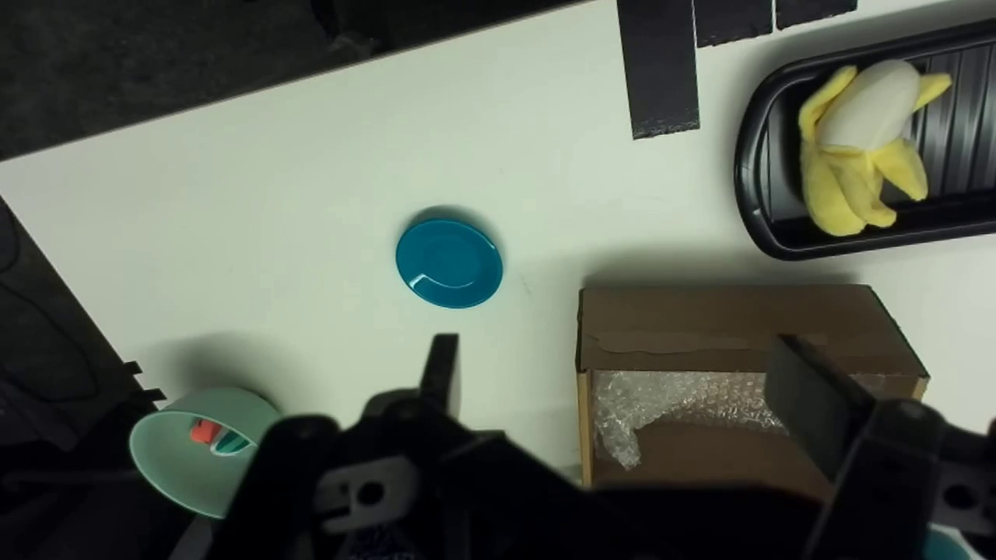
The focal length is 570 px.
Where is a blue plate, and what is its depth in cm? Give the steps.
Position in the image: (450, 260)
Edges: (396, 263), (503, 263)
Apparent size = 503 − 396 = 107 px
Physical size ≈ 10.0 cm
Distance = focal length × physical size / apparent size = 570 × 10.0 / 107 = 53.3 cm
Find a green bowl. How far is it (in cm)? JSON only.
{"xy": [172, 463], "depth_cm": 64.1}
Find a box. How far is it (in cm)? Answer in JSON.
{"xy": [724, 316], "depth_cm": 45.5}
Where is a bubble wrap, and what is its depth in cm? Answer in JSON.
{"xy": [658, 397], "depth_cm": 49.7}
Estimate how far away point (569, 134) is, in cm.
45.0
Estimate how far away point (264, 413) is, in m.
0.625
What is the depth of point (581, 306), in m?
0.489
